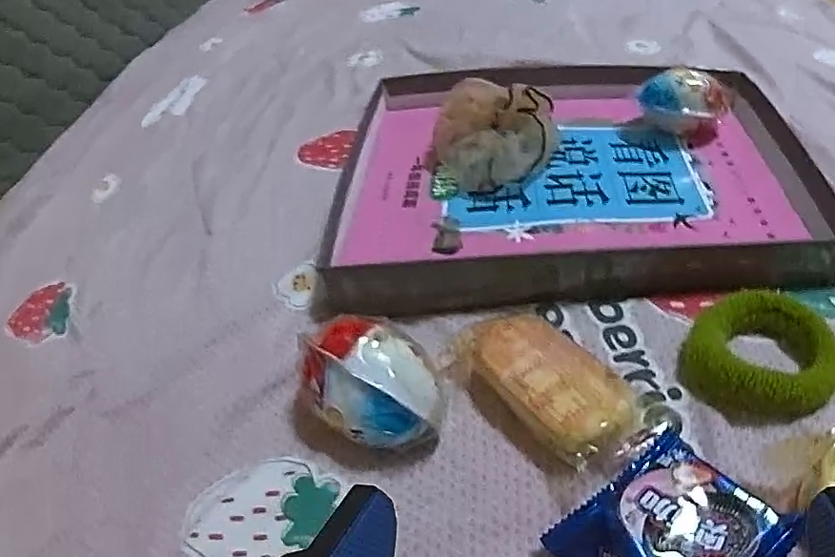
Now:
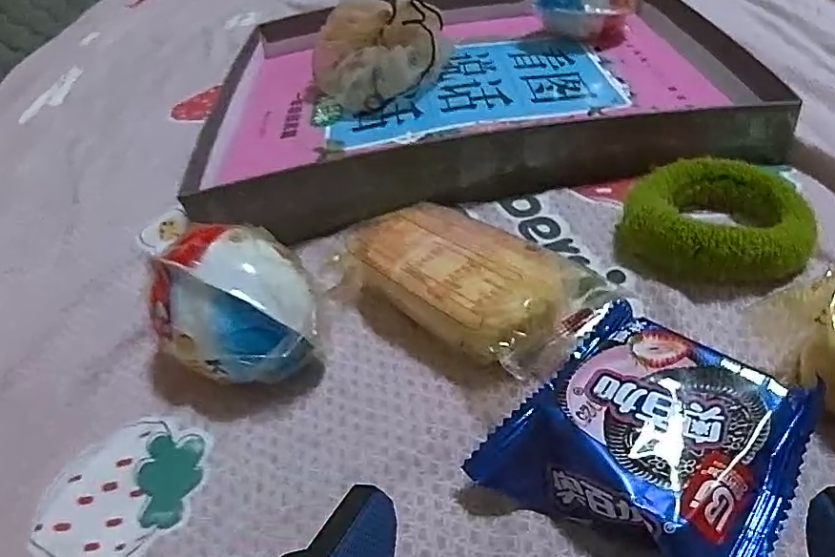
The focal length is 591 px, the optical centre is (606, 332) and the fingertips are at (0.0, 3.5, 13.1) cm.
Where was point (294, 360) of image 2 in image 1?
[420, 438]
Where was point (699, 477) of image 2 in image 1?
out of view
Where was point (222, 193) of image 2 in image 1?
[355, 271]
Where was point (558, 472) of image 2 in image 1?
[606, 553]
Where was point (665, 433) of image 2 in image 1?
[684, 539]
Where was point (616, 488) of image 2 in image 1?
out of view
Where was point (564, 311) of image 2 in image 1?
[629, 430]
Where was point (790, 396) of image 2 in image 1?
[780, 523]
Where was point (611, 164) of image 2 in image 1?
[686, 279]
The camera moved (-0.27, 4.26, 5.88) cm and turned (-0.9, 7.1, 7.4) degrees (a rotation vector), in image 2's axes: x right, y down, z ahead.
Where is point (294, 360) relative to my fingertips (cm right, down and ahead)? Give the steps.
Match in image 1: (420, 438)
Lens distortion: large, but it mostly cancels out here
Corrected for the turn = (420, 438) rotated by (0.9, -7.1, -7.4) degrees = (352, 462)
Parallax in y = 462 - 360 = 102 px
Pixels from centre = 462 - 332 = 130 px
Depth = (focal length * move down - pixels from centre * move ahead) / parallax = (591 * 4.26 - 130 * 5.88) / 102 = (2517.66 - 764.4) / 102 = 1753.26 / 102 = 17.2 cm
Right of the camera ~ -10.1 cm
Down from the camera ~ 0.9 cm
Offset = (right, down, depth) - fingertips = (-10.1, 0.9, 17.2) - (0.0, 3.5, 13.1) = (-10.1, -2.6, 4.1) cm
Between the fingers? no
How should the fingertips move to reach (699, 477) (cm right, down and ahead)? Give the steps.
Match in image 1: out of view, so can't triangulate
Depth ~ 13.2 cm
Right of the camera = (x - centre x) * depth / focal length = (699 - 606) * 13.2 / 591 = 2.1 cm
Down from the camera = (y - centre y) * depth / focal length = (477 - 332) * 13.2 / 591 = 3.2 cm
Offset = (right, down, depth) - fingertips = (2.1, 3.2, 13.2) - (0.0, 3.5, 13.1) = (2.1, -0.3, 0.1) cm
Between the fingers? maybe
